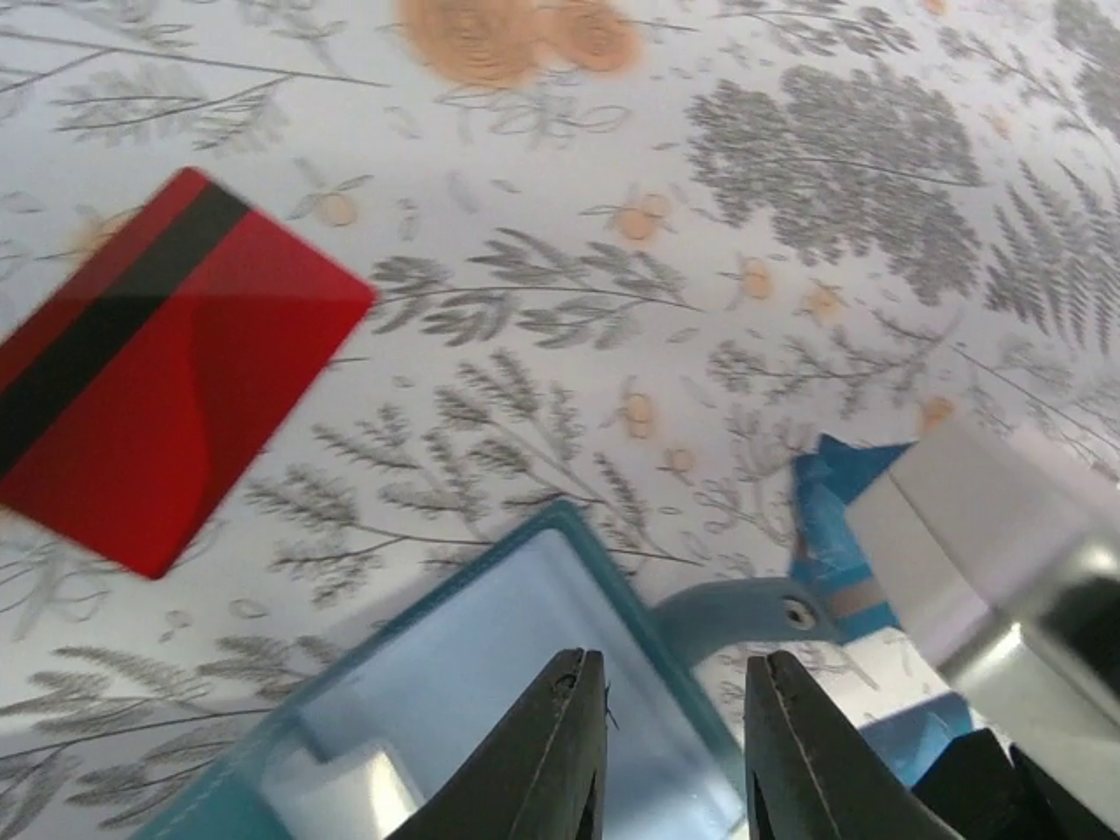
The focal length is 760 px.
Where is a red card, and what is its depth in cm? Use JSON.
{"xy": [107, 424], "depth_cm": 16.4}
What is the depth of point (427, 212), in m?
0.210
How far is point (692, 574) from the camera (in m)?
0.224
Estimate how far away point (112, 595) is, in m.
0.158
